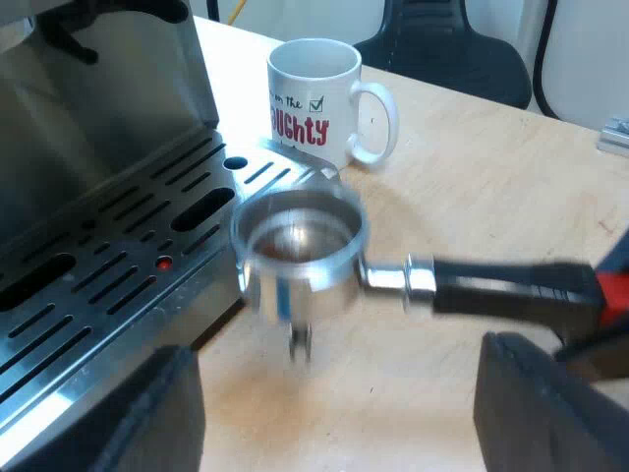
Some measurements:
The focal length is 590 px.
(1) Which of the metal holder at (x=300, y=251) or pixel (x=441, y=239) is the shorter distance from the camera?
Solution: the metal holder at (x=300, y=251)
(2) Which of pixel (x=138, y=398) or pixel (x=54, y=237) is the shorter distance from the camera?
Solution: pixel (x=138, y=398)
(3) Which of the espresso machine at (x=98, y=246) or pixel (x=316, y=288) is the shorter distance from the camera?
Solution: pixel (x=316, y=288)
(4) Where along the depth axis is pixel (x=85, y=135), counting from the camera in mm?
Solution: approx. 403mm
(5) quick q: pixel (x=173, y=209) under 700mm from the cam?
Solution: yep
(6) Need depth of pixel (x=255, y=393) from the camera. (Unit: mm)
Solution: approx. 368mm
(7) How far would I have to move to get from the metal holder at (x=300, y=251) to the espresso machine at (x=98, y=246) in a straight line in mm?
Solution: approx. 160mm
